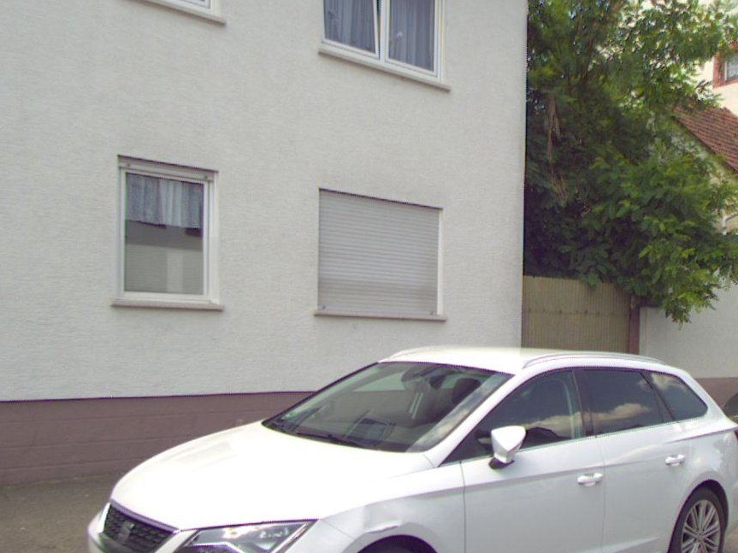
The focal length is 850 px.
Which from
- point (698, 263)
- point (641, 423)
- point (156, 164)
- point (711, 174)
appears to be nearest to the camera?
point (641, 423)

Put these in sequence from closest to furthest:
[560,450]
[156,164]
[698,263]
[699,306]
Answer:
[560,450], [156,164], [698,263], [699,306]

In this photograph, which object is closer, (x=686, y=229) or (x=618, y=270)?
(x=686, y=229)

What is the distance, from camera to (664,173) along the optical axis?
1291 centimetres

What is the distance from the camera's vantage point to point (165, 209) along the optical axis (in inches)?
352

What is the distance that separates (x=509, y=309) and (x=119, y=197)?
18.5 ft

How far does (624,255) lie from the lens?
1353 centimetres

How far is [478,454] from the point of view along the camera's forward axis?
418 centimetres

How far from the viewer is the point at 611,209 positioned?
1303cm

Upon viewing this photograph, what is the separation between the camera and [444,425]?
414 cm

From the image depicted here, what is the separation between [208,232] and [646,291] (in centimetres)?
734

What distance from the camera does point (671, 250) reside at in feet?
40.0

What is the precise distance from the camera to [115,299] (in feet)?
27.2

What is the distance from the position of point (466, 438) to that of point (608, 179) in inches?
430

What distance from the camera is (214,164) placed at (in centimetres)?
912

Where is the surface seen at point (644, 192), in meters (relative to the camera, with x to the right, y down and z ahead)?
(4.16, -1.20, 12.76)

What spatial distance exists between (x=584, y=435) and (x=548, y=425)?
0.22m

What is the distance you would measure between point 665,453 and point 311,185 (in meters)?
5.83

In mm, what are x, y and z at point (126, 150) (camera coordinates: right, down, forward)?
(-2354, -1163, 8542)

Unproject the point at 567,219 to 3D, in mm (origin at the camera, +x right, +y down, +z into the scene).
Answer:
(3277, -902, 13974)

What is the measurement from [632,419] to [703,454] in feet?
2.33

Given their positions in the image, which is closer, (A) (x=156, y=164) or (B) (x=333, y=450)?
(B) (x=333, y=450)

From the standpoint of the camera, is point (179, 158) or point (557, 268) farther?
point (557, 268)
